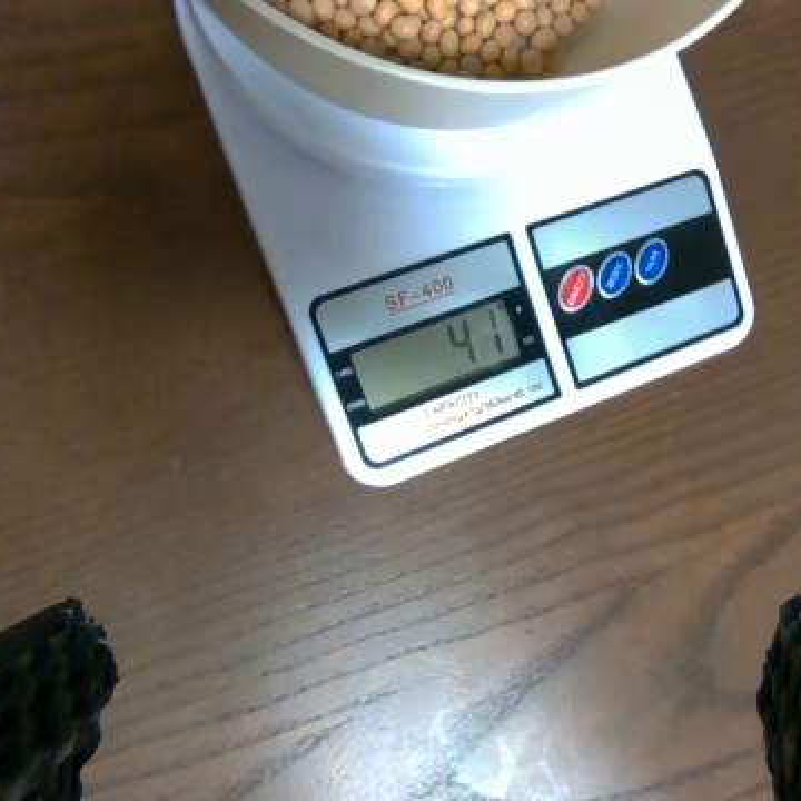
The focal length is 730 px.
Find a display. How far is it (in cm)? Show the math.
Position in the image: (452, 348)
Endpoints: (361, 382), (512, 327)
Apparent size = √((512 - 361)² + (382 - 327)²) = 161 px
True size ≈ 5.1 cm
Depth = focal length × true size / apparent size = 730 × 5.1 / 161 = 23.1 cm
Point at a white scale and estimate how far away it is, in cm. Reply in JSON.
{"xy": [497, 299], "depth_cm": 22.8}
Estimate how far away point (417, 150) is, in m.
0.208
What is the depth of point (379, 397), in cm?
22.1
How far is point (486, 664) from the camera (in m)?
0.243
